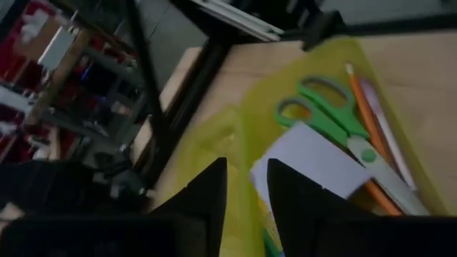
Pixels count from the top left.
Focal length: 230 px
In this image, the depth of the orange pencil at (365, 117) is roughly 0.206 meters.
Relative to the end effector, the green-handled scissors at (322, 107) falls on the right.
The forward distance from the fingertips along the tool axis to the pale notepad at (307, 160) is 0.080 meters.
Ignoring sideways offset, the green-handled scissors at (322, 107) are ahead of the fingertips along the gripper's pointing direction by 0.141 meters.
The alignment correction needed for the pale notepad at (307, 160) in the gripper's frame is 0.055 meters right and 0.036 meters down.
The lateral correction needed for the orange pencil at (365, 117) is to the right.
